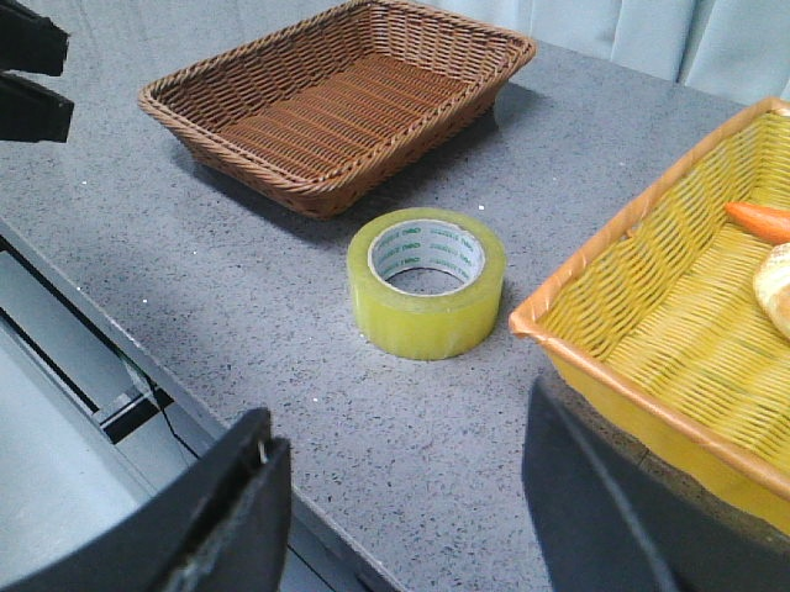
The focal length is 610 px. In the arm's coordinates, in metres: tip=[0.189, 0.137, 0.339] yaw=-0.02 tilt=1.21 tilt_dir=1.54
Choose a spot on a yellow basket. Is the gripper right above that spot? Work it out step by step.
Yellow basket: at (648, 321)
Going straight down, the gripper lands: below the image
Error right in the image ≈ 0.174 m
Error up in the image ≈ 0.236 m
Image right, in the arm's axes = (cos(yaw), sin(yaw)) = (cos(-0.02), sin(-0.02)) = (1.000, -0.020)
Image up, in the arm's axes = (-sin(yaw), cos(yaw)) = (0.020, 1.000)
Move = error right × image right + error up × image up = 0.174 × (1.000, -0.020) + 0.236 × (0.020, 1.000) = (0.179, 0.233) m
Goal = tip + move = (0.189, 0.137) + (0.179, 0.233) = (0.368, 0.370) m
Length of the move = √(0.179² + 0.233²) = 0.294 m
Lined up (within 0.02 m)? 0.294 ≥ 0.02, so no
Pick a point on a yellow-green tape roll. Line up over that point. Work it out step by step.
Yellow-green tape roll: at (412, 326)
Going straight down, the gripper lands: below the image
Error right in the image ≈ 0.010 m
Error up in the image ≈ 0.212 m
Image right, in the arm's axes = (cos(yaw), sin(yaw)) = (cos(-0.02), sin(-0.02)) = (1.000, -0.020)
Image up, in the arm's axes = (-sin(yaw), cos(yaw)) = (0.020, 1.000)
Move = error right × image right + error up × image up = 0.010 × (1.000, -0.020) + 0.212 × (0.020, 1.000) = (0.014, 0.212) m
Goal = tip + move = (0.189, 0.137) + (0.014, 0.212) = (0.203, 0.349) m
Length of the move = √(0.014² + 0.212²) = 0.212 m
Lined up to begin with (within 0.02 m)? 0.212 ≥ 0.02, so no
